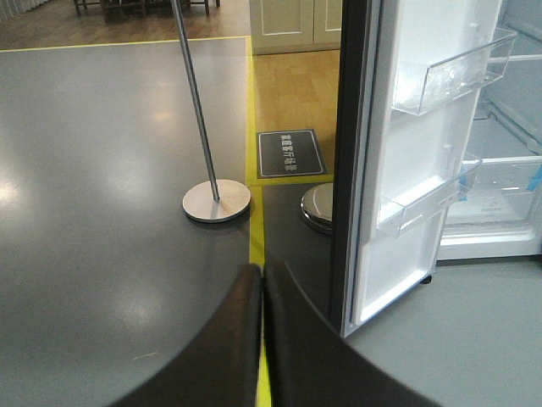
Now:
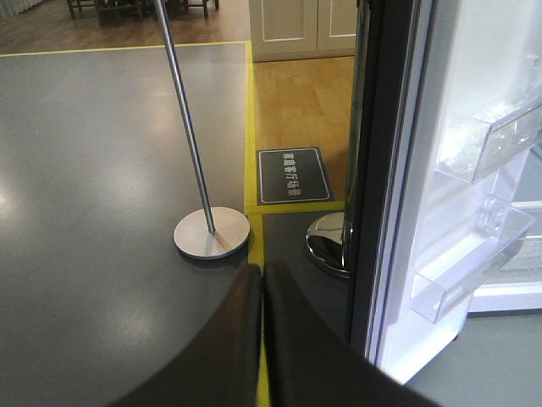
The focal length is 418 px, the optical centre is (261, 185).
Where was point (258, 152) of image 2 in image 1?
[258, 134]
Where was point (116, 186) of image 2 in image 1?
[128, 164]
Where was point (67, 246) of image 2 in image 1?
[86, 213]
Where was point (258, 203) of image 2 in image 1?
[258, 177]
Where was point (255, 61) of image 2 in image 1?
[255, 54]
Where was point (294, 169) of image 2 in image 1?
[291, 148]
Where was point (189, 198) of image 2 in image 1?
[195, 172]
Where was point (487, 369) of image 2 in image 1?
[455, 304]
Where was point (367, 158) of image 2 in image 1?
[342, 102]
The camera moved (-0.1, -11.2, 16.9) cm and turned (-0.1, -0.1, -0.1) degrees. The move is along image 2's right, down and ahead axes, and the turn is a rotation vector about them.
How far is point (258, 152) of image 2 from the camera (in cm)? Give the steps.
In image 1: (258, 134)
Lens distortion: small
With the camera's turn undone = (258, 134) rotated by (0.1, 0.1, 0.1) degrees = (259, 133)
Parallax in y = 133 − 152 = -19 px
Pixels from centre = 133 − 185 = -52 px
Depth = (focal length × move down − pixels from centre × move ahead) ÷ parallax = (418 × (-11.2) − (-52) × 16.9) ÷ (-19) = (-4681.6 − (-878.8)) ÷ (-19) = -3802.8 ÷ (-19) = 200.1 cm
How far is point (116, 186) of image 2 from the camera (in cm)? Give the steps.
In image 1: (128, 164)
Lens distortion: small
With the camera's turn undone = (128, 164) rotated by (0.1, 0.1, 0.1) degrees = (129, 163)
Parallax in y = 163 − 186 = -23 px
Pixels from centre = 163 − 185 = -22 px
Depth = (focal length × move down − pixels from centre × move ahead) ÷ parallax = (418 × (-11.2) − (-22) × 16.9) ÷ (-23) = (-4681.6 − (-371.8)) ÷ (-23) = -4309.8 ÷ (-23) = 187.4 cm
